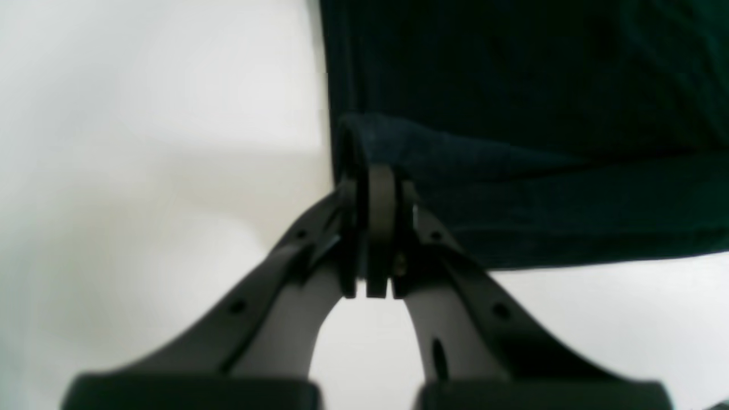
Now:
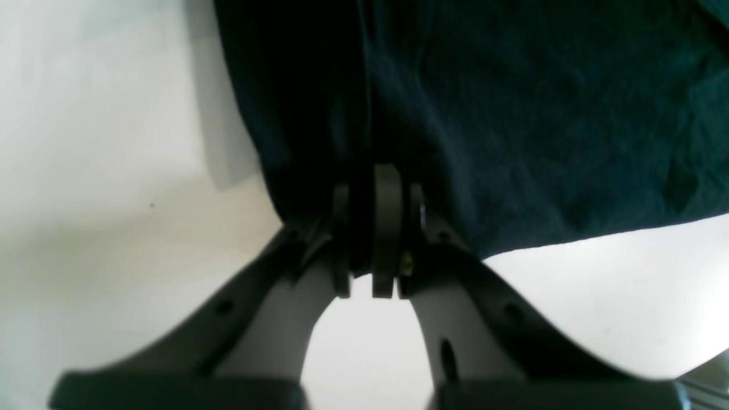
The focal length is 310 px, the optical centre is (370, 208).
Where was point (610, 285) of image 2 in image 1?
[613, 318]
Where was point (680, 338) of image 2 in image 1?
[699, 368]
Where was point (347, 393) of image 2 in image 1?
[401, 388]
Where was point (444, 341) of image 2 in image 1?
on the gripper
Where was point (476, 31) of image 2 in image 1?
[473, 146]
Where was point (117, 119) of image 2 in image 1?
[271, 220]
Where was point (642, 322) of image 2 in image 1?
[653, 351]
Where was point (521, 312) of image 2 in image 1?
on the gripper
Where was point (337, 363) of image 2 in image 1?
[394, 366]
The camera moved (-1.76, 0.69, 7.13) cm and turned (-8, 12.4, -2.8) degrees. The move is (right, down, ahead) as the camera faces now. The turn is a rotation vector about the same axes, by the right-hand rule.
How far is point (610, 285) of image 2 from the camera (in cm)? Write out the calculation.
In image 1: (613, 318)
Lens distortion: small
Corrected for the turn = (613, 318) rotated by (8, -12.4, 2.8) degrees = (509, 269)
Parallax in x = 509 - 610 = -101 px
Pixels from centre = 509 - 370 = 139 px
Depth = (focal length · move right - pixels from centre · move ahead) / parallax = (310 · (-1.76) - 139 · 7.13) / (-101) = (-545.6 - 991.07) / (-101) = -1536.67 / (-101) = 15.2 cm
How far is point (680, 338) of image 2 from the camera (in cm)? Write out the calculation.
In image 1: (699, 368)
Lens distortion: too large to triangulate
Depth ≈ 16.9 cm
